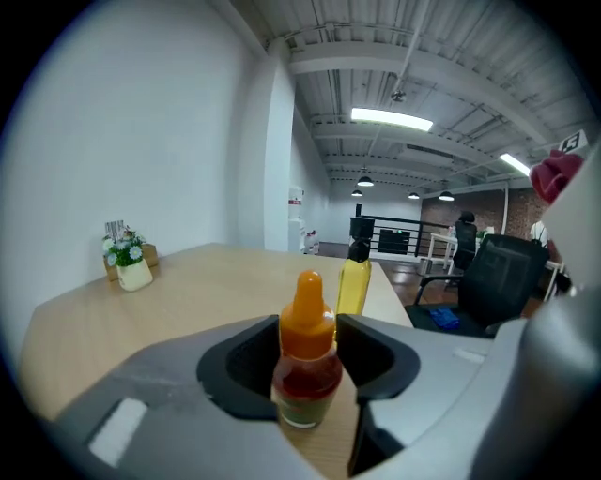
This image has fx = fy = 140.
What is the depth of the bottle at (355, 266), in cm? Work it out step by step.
Real size ≈ 3.8 cm
Endpoints: (344, 264), (370, 270)
Apparent size = sqrt((370 - 344)^2 + (270 - 264)^2) = 27 px
Depth = focal length * real size / apparent size = 140 * 3.8 / 27 = 19.7 cm
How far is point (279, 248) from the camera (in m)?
1.389
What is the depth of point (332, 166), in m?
4.180
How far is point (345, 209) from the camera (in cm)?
445.5
